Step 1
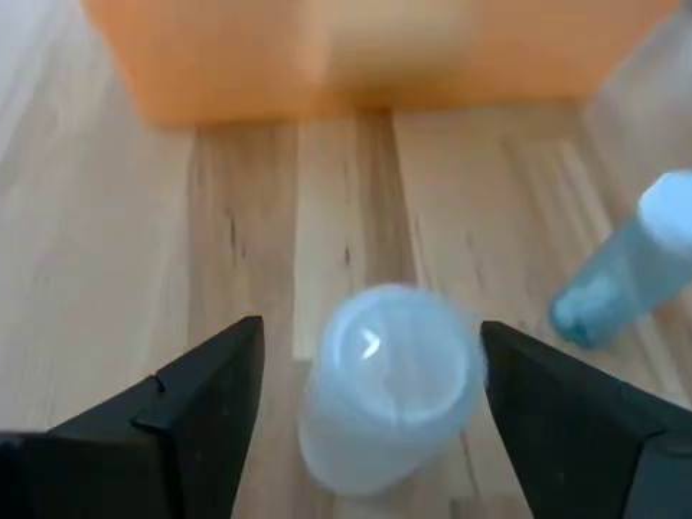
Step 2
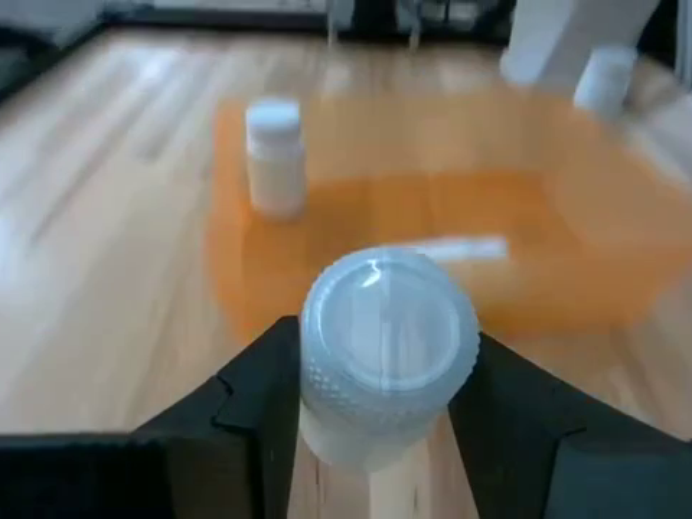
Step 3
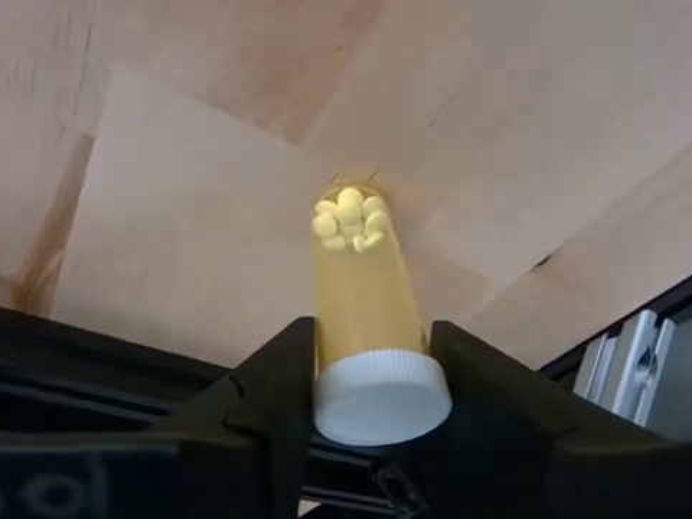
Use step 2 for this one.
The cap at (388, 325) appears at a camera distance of 8.5 cm.
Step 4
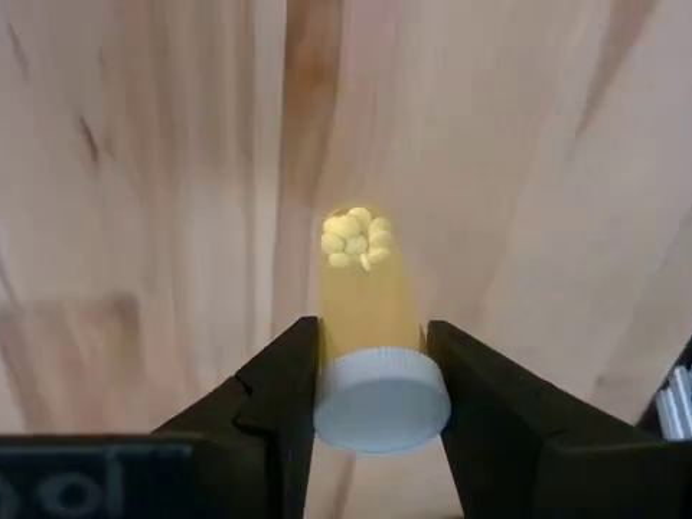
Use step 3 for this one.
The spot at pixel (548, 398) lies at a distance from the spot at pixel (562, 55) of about 8.1 cm.
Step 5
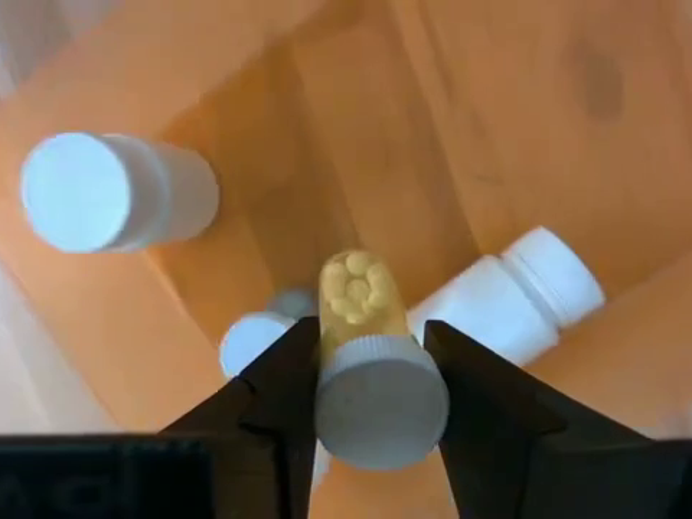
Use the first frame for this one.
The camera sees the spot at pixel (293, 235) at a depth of 17.4 cm.
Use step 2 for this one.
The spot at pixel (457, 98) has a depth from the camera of 35.5 cm.
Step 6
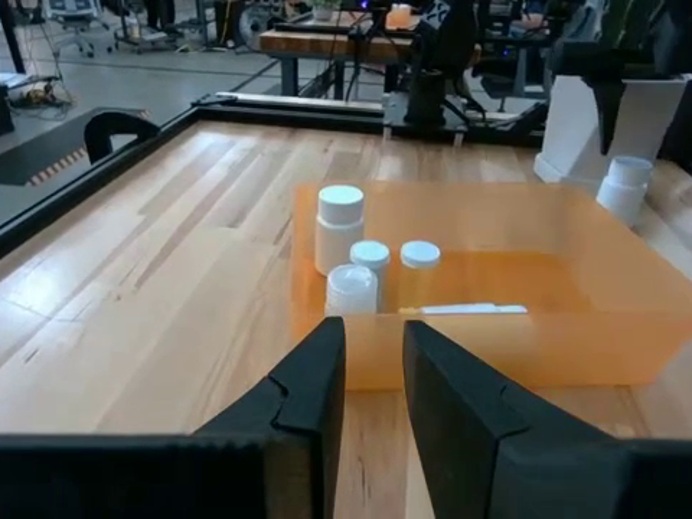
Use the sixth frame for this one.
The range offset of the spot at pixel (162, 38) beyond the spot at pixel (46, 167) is 179.6 cm.
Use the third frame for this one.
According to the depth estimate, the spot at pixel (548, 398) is 7.1 cm from the camera.
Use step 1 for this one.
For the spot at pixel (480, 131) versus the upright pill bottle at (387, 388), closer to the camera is the upright pill bottle at (387, 388).
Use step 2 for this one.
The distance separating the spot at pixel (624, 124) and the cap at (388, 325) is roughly 49.2 cm.
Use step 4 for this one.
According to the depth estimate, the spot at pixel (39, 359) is 14.8 cm from the camera.
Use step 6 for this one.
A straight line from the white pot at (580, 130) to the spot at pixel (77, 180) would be 56.8 cm long.
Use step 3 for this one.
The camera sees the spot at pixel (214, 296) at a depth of 15.6 cm.
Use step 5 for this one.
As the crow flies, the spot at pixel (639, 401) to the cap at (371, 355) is 17.6 cm.
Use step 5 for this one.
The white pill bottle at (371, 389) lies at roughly 8.2 cm from the camera.
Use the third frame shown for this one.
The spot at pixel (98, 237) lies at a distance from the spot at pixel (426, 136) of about 9.6 cm.
